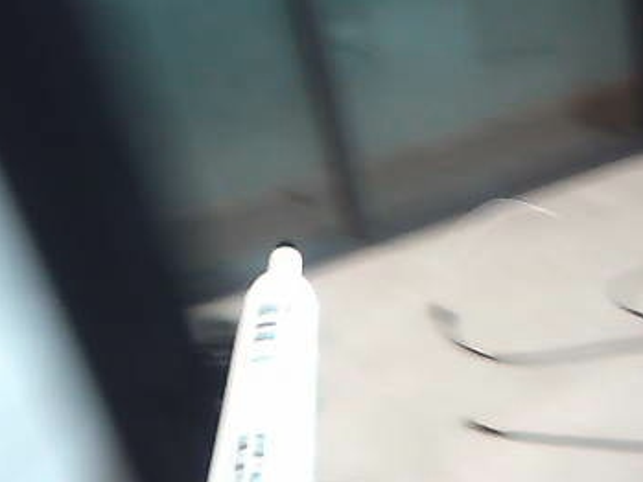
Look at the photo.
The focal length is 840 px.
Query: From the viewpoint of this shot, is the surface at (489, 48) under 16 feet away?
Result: Yep.
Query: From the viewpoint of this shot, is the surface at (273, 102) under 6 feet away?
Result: Nope.
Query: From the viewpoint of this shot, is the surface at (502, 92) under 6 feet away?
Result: Nope.
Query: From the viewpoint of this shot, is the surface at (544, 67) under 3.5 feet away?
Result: Nope.
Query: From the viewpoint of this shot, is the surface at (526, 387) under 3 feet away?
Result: Nope.
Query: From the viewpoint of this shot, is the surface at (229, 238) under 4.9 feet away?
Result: Nope.
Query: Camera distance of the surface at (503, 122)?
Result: 8 feet.
